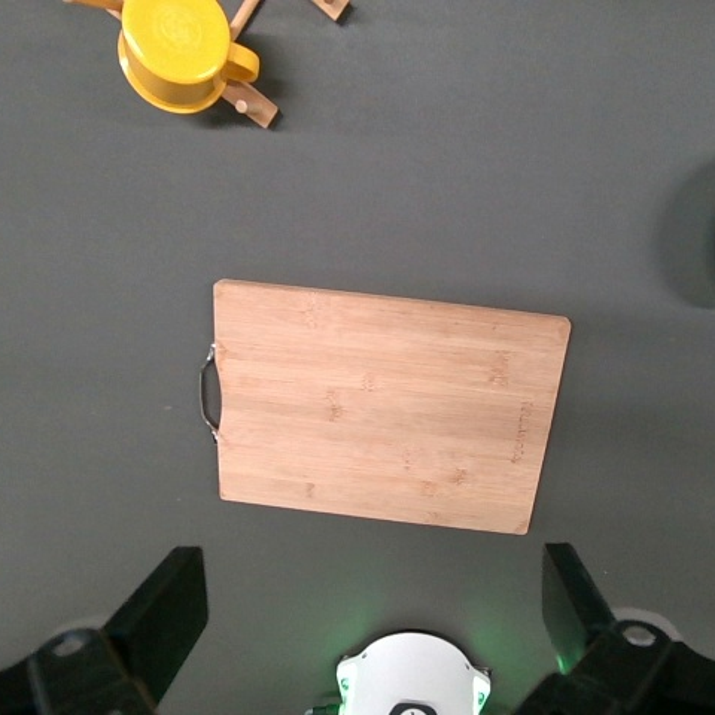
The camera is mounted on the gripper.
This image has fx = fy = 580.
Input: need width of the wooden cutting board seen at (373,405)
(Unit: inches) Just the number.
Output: 12.7
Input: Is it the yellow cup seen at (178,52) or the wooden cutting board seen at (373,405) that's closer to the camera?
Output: yellow cup
